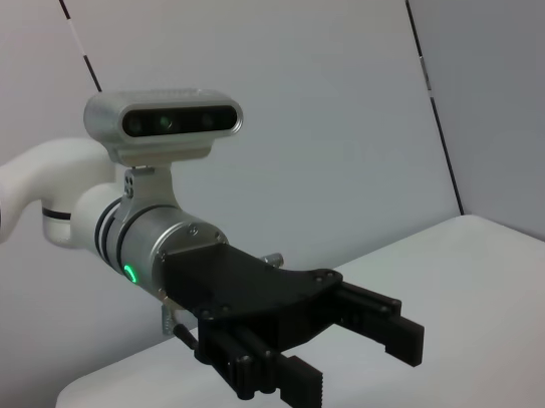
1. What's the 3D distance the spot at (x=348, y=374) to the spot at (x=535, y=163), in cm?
Approx. 32.0 cm
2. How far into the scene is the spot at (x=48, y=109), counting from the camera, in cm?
Approx. 70.4 cm
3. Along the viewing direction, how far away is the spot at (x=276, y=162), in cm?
Approx. 79.0 cm
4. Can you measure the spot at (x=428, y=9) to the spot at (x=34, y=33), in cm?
Approx. 45.8 cm
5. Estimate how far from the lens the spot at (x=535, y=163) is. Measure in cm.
Approx. 67.8 cm
